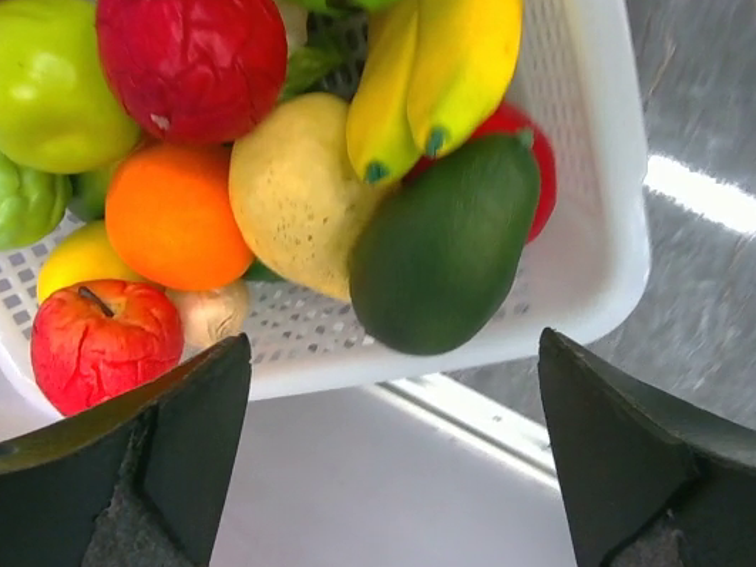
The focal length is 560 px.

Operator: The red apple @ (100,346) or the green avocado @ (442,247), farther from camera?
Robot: the red apple
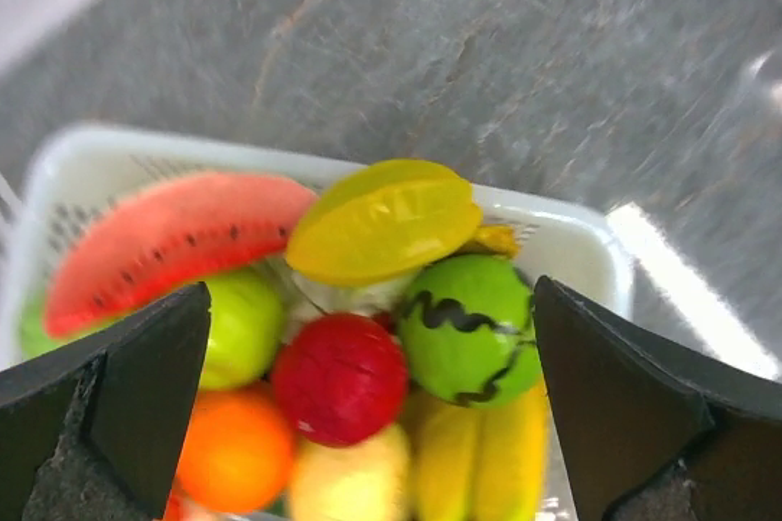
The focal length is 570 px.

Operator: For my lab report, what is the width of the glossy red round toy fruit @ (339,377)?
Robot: 65 millimetres
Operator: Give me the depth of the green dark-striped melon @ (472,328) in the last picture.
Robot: 275 millimetres
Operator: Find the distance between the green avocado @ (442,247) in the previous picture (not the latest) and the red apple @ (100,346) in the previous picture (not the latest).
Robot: 157 millimetres
